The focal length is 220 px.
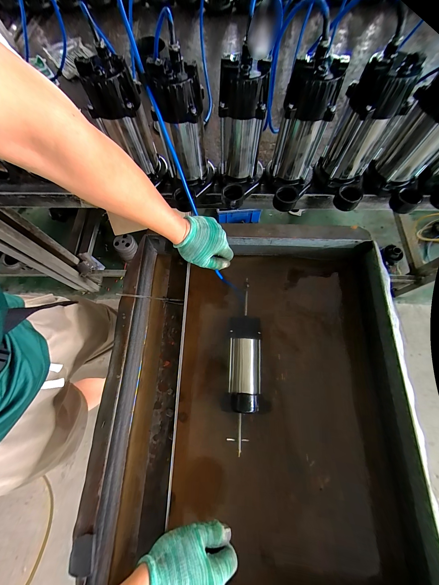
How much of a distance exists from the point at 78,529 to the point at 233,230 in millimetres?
626

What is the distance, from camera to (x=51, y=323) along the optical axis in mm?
466

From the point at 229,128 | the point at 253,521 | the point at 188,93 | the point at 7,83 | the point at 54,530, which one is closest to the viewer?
the point at 7,83

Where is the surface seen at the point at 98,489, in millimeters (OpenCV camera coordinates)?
(-205, 333, 364)

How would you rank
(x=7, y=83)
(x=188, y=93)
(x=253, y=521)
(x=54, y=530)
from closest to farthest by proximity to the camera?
(x=7, y=83), (x=188, y=93), (x=253, y=521), (x=54, y=530)

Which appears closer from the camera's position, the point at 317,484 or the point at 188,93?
the point at 188,93

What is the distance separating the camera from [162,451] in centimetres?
38.4

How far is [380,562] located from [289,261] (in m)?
0.646

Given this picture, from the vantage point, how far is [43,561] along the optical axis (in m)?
0.909

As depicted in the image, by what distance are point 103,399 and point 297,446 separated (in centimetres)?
47.6

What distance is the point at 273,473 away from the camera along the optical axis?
0.539 metres

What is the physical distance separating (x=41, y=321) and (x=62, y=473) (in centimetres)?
103.6

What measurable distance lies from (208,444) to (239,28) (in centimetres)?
145.1

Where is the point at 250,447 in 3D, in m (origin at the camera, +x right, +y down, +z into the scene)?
(0.083, 0.406, 0.567)

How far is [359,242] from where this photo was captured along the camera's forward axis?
1.736 feet

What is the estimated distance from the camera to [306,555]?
45.4 centimetres

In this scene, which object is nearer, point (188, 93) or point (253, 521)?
point (188, 93)

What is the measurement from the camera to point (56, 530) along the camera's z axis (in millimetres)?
954

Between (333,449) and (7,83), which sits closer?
(7,83)

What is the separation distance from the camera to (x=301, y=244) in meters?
0.549

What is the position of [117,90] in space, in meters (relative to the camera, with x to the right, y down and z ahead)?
(-0.186, -0.367, 0.392)

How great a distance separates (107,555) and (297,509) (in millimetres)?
398

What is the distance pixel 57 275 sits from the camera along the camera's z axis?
1091 mm
